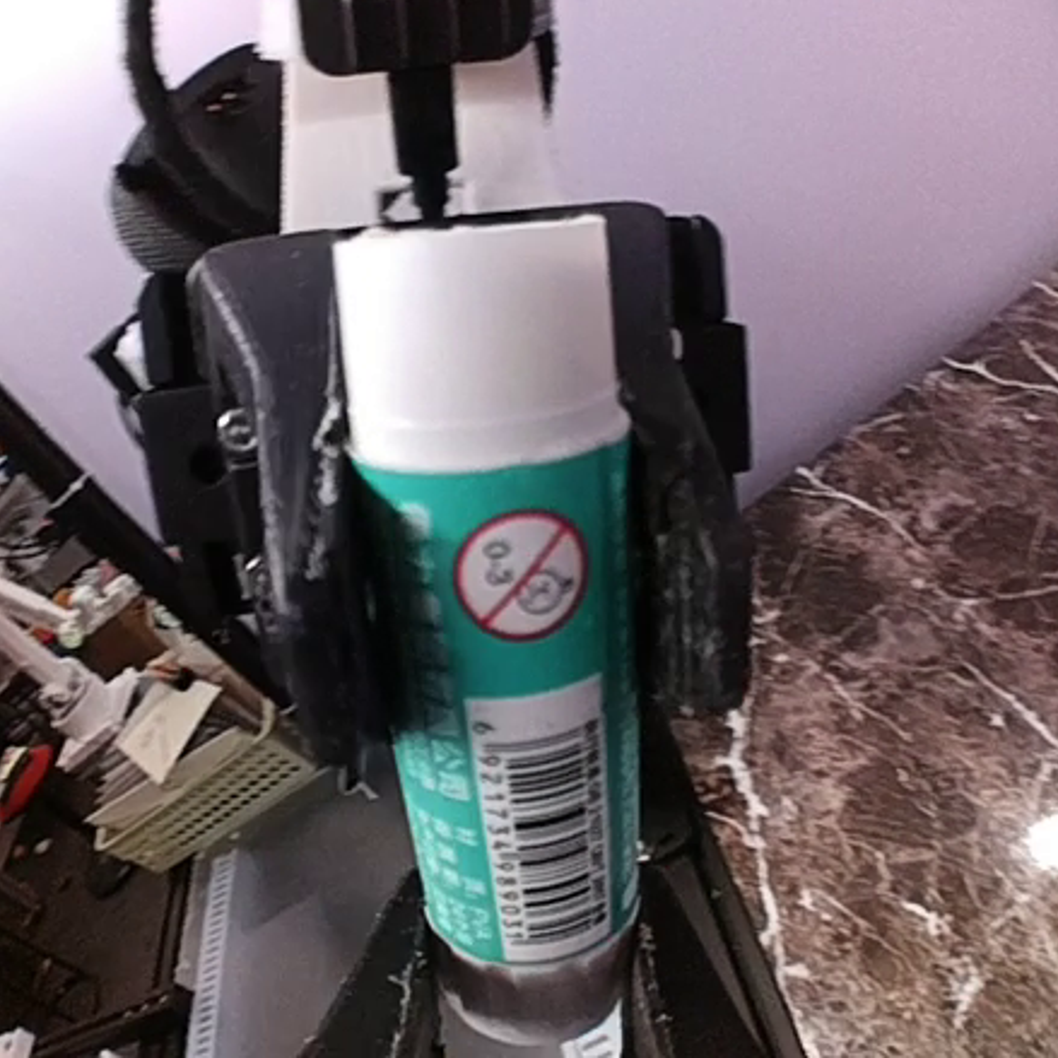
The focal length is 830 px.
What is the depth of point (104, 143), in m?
0.515
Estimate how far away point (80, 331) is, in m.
0.570
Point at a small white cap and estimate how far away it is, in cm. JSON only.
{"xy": [478, 328], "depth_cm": 5.4}
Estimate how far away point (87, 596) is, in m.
1.068
